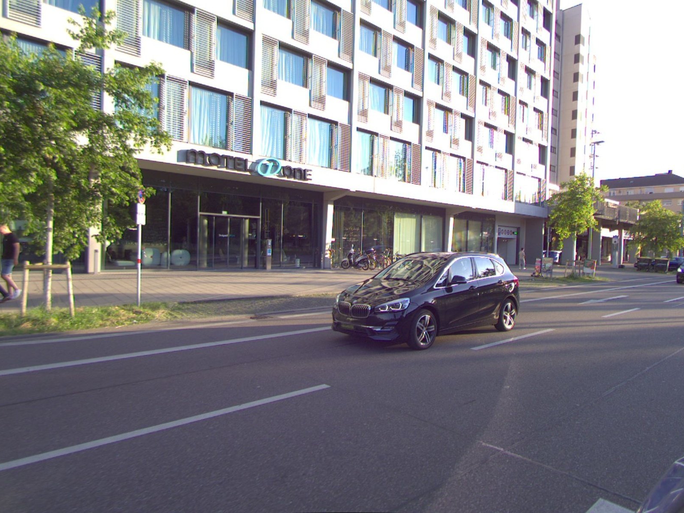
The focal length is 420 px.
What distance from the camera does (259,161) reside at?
18645mm

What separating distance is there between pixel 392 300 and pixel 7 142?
737 centimetres

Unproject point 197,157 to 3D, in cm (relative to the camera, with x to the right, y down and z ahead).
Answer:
(-573, -379, 1685)

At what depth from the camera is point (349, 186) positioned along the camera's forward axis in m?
22.1

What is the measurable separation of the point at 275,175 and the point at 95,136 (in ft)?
35.5

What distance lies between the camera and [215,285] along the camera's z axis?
14.3 m

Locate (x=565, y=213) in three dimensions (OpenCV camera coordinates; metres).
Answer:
(13.66, -2.57, 25.70)

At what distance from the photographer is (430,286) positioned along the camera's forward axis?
713cm

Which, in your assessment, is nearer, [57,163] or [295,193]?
[57,163]

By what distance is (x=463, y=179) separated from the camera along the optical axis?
29.3 meters

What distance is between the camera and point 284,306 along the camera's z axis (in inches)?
454

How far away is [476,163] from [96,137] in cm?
2575

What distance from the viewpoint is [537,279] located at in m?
23.2

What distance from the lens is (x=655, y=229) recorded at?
38.6 m

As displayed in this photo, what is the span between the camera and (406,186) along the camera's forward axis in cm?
2498

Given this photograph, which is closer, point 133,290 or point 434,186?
point 133,290

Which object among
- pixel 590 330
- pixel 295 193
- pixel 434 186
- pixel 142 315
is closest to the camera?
pixel 590 330

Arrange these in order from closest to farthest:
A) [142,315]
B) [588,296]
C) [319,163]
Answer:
[142,315]
[588,296]
[319,163]

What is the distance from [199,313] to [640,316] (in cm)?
1069

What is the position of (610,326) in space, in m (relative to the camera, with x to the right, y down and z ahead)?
(5.67, 1.42, 8.89)

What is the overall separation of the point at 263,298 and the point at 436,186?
17.4 metres

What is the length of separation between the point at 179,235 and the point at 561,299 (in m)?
59.5

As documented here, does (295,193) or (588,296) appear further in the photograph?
(295,193)
